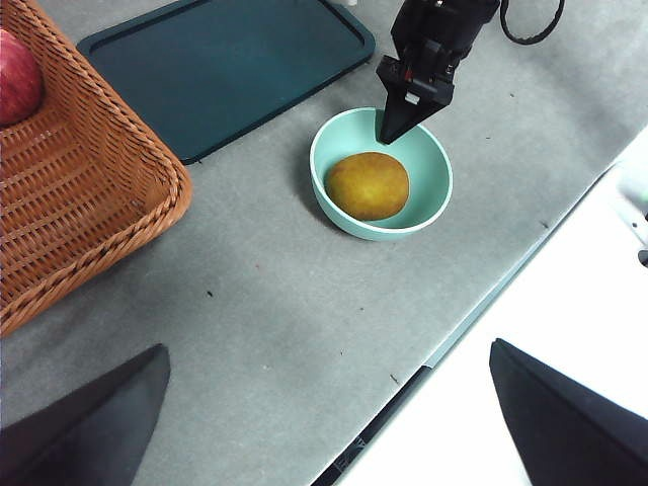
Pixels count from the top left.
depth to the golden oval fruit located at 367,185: 37 cm
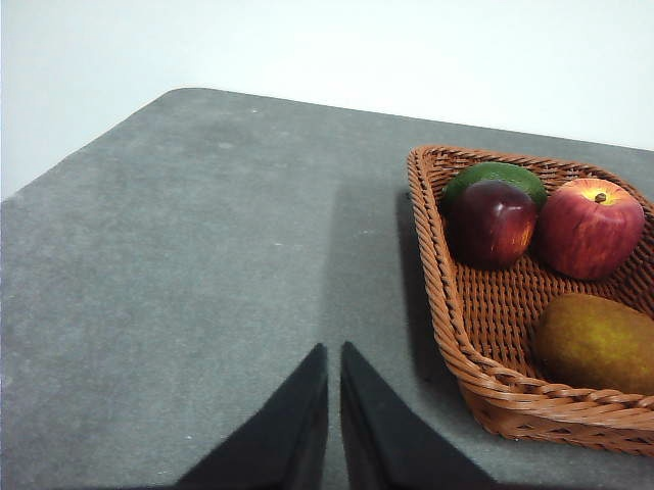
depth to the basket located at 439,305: 24 cm
